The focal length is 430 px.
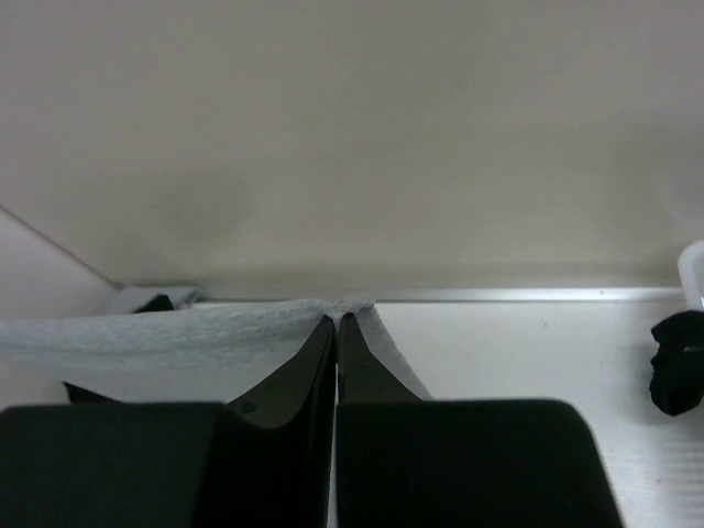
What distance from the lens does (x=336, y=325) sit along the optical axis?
14.3cm

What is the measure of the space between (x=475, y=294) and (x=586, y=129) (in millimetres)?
312

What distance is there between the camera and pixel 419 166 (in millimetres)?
452

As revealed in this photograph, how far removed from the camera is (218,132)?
45.3 centimetres

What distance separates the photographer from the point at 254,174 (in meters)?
0.506

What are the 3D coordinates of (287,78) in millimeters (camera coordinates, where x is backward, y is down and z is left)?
(-380, -167, 58)

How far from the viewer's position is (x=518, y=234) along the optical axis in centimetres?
53.1

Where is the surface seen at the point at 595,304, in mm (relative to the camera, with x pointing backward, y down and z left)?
(-588, 50, -331)

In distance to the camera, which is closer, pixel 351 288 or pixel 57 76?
pixel 57 76

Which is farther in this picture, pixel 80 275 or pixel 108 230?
pixel 80 275

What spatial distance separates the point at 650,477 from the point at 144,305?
0.762 meters

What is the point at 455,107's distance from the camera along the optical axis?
0.379 metres

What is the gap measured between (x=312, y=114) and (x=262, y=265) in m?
0.344

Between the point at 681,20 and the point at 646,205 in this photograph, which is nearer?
the point at 681,20

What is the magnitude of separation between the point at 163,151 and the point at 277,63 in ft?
0.675

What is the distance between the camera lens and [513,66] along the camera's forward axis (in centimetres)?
33.7

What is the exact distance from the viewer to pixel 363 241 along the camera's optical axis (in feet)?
1.955

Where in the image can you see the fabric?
[166,342]
